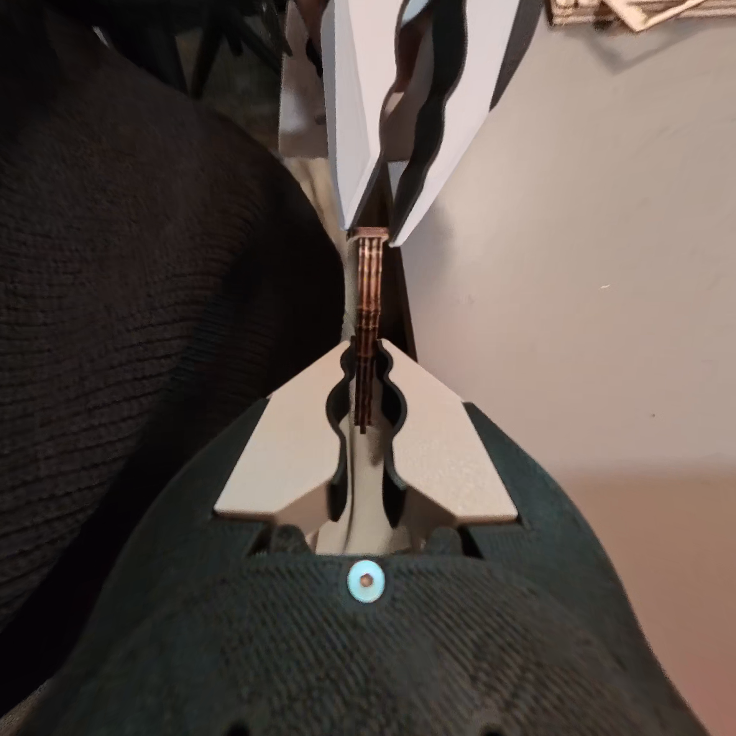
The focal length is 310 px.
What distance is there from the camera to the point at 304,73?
0.603m

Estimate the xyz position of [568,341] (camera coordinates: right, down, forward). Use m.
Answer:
(0.114, -0.015, 0.176)

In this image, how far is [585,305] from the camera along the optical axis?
18.0cm

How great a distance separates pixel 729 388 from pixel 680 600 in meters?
0.112

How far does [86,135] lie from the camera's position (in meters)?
0.139

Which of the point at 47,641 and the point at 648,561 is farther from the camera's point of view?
the point at 648,561

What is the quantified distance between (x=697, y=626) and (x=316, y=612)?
21.1 cm

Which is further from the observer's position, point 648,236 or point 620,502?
point 648,236

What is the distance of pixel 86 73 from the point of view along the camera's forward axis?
154 mm

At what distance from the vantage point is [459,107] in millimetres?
117

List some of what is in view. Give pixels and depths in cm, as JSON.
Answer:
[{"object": "black sweater", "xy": [139, 278], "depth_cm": 12.9}, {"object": "table", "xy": [577, 278], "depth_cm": 18.3}, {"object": "small block", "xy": [370, 232], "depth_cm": 12.1}]

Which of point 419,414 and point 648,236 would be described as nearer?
point 419,414

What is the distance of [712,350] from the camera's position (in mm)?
172

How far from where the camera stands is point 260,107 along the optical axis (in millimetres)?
1081

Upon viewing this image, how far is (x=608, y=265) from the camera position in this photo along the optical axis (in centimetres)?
18.4

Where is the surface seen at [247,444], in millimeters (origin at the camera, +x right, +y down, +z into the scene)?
(-31, 20, 79)

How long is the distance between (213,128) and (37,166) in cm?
10.2

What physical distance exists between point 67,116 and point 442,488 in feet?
0.703
